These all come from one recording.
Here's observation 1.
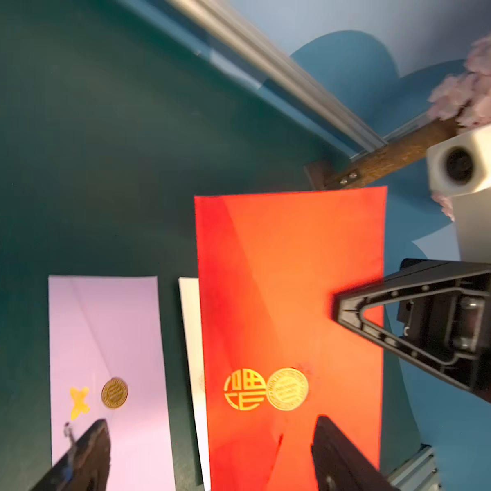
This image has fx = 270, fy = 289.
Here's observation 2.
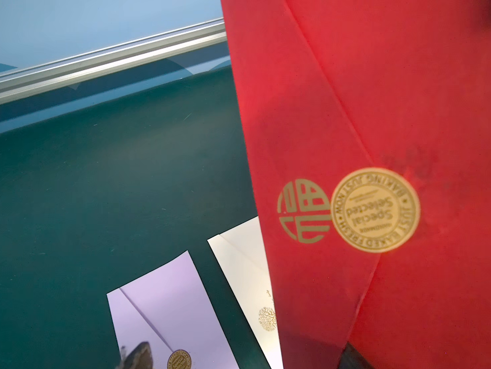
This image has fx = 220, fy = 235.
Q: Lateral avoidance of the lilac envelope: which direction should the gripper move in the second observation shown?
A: right
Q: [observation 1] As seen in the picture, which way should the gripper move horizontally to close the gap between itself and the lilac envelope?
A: left
